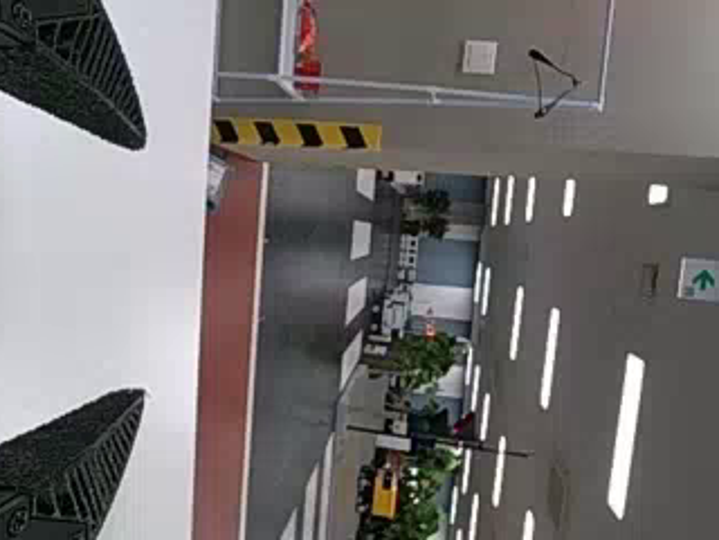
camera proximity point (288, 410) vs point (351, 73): point (351, 73)
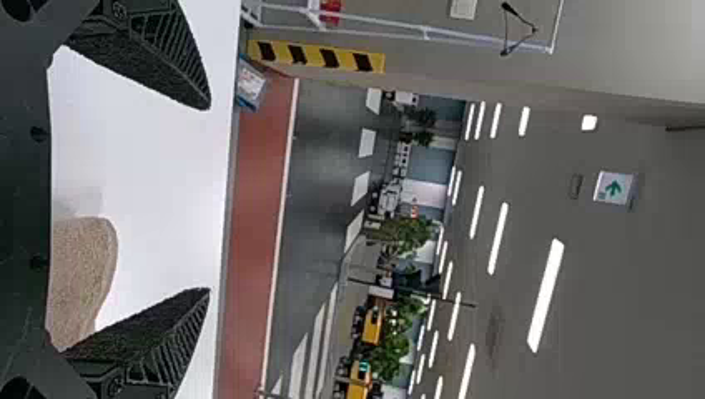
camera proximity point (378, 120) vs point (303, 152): point (303, 152)
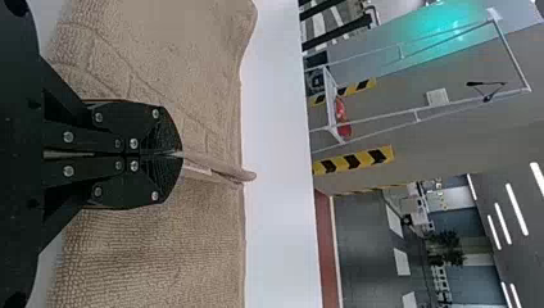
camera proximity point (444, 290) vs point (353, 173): point (353, 173)
